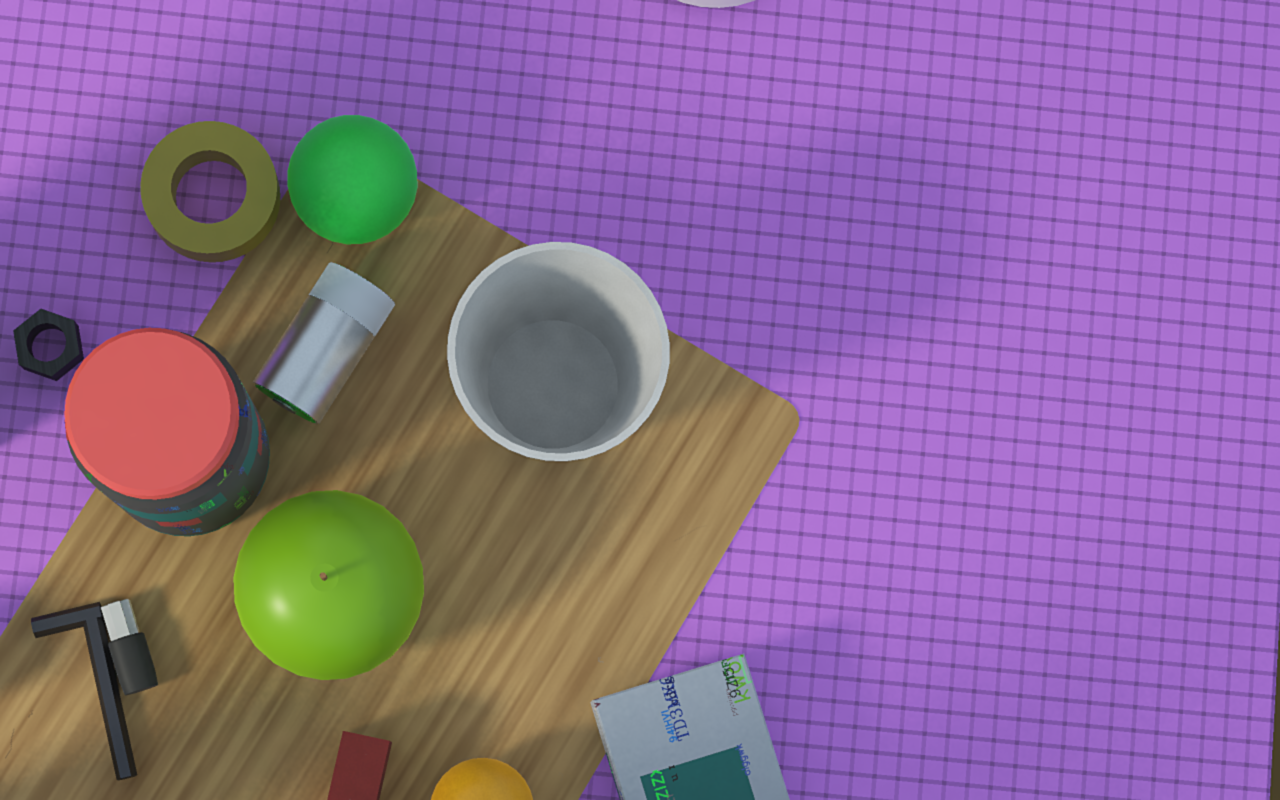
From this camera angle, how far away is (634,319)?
3.457 feet

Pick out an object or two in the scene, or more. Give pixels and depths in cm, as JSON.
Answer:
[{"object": "hex key", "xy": [101, 673], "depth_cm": 107.0}, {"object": "jar", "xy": [167, 431], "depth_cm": 96.3}]

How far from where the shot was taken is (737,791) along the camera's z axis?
1.06 meters

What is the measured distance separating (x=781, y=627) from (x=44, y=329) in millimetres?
340

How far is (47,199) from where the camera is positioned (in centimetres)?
110.8

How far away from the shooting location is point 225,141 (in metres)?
1.10

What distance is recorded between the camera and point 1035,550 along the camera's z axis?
1111mm

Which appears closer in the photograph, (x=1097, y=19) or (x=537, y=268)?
(x=537, y=268)

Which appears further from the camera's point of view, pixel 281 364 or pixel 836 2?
pixel 836 2

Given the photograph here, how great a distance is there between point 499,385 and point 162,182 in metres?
0.17

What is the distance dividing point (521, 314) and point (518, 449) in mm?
95

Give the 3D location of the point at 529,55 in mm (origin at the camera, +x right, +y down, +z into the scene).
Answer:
(-49, -152, 1131)

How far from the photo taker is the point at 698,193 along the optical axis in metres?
1.13

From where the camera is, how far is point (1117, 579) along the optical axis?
1.11 meters

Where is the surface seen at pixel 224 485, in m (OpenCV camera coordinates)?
(-0.161, 0.033, 0.995)

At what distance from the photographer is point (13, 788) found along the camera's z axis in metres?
1.07

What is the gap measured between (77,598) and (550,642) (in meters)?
0.20
